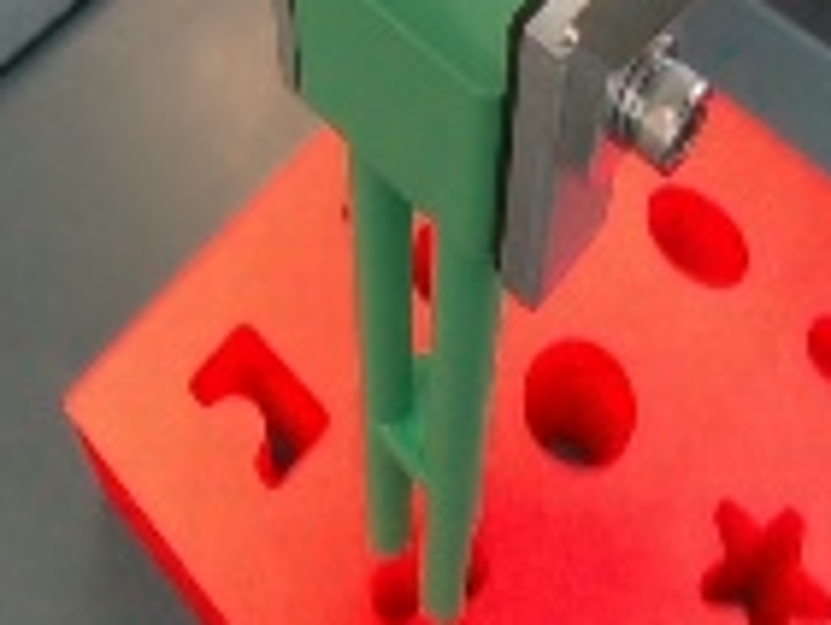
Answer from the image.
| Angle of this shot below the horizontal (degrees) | 57 |
